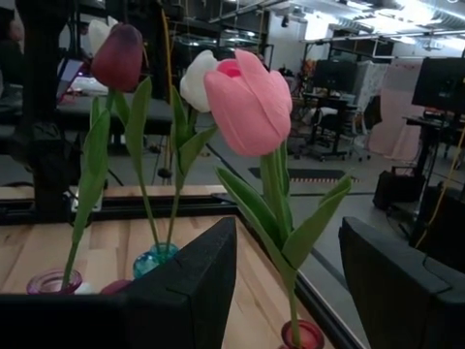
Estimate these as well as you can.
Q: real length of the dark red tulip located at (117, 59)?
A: Approximately 1.8 inches.
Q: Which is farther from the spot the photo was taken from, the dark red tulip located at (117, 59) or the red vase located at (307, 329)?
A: The red vase.
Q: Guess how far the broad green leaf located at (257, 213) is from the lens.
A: Approximately 7.3 inches.
